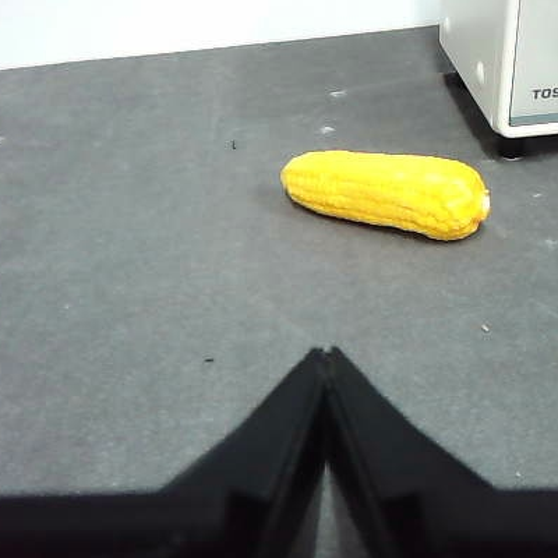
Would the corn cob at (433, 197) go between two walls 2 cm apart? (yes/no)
no
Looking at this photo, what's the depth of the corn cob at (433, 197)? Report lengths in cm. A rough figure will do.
34 cm
